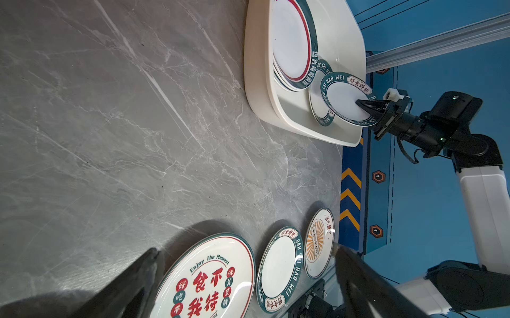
(1) Quick one: fingertip distance to the plate at (206, 287)?
Solution: 0.27 m
